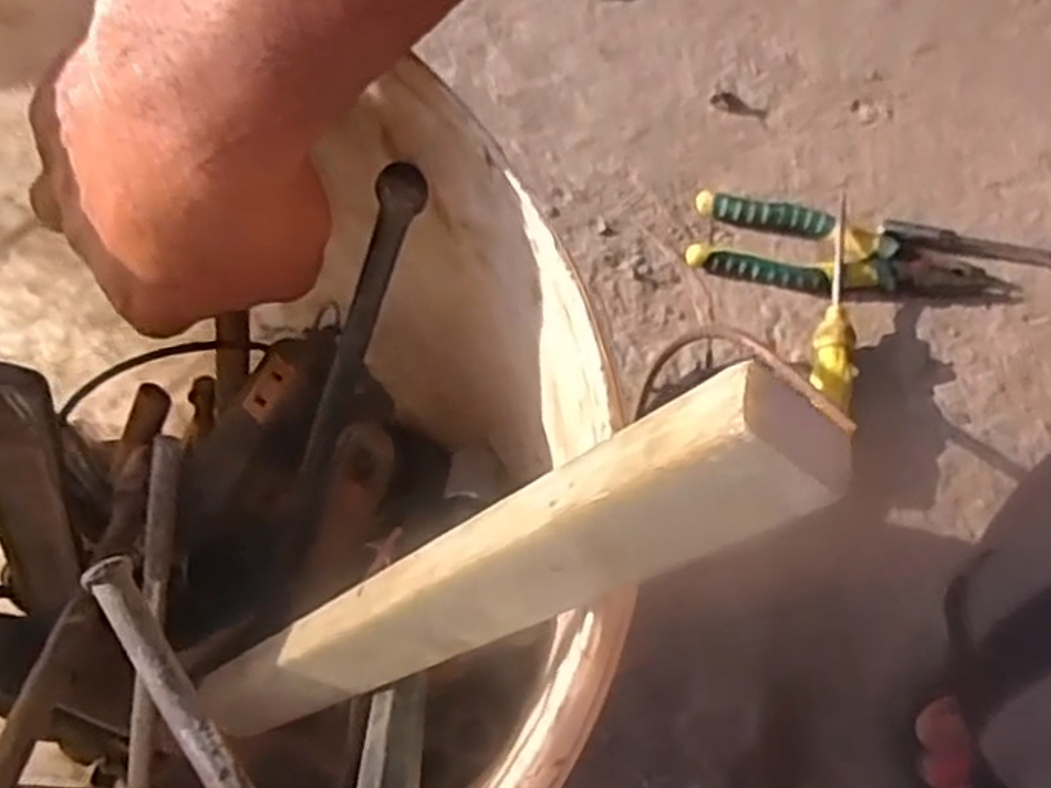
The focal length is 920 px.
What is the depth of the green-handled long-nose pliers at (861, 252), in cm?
62.1
